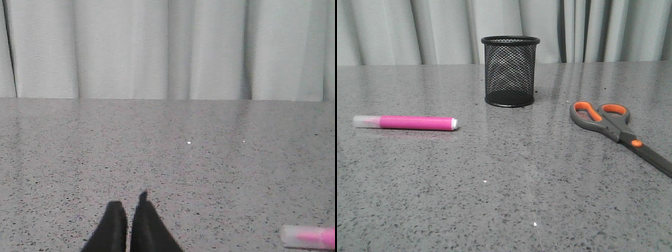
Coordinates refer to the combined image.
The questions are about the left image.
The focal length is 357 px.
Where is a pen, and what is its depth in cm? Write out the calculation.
Pixel: (322, 238)
Endpoints: (321, 249), (322, 227)
Apparent span = sqrt((322 - 321)^2 + (249 - 227)^2) = 22 px
True span ≈ 1.6 cm
Distance = focal length * true span / apparent span = 357 * 1.6 / 22 = 26.0 cm
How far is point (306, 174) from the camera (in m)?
0.379
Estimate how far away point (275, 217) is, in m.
0.302
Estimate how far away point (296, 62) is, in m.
0.628
